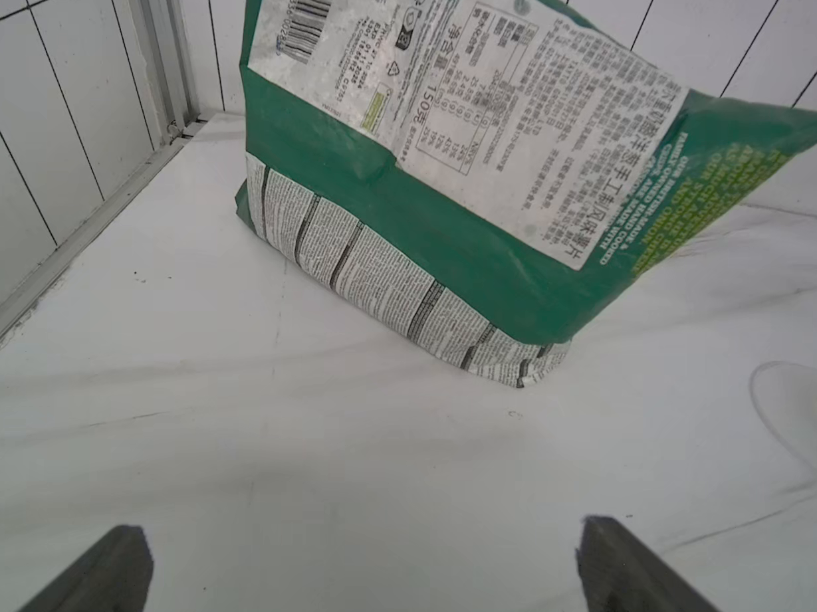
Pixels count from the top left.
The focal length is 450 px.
The lateral and vertical move bringing the gripper in line with the bag @ (485, 163) is 5.7 cm to the right and 4.7 cm up.
Depth-wise, along the approach, the bag @ (485, 163) lies in front of the fingers by 12.0 cm.
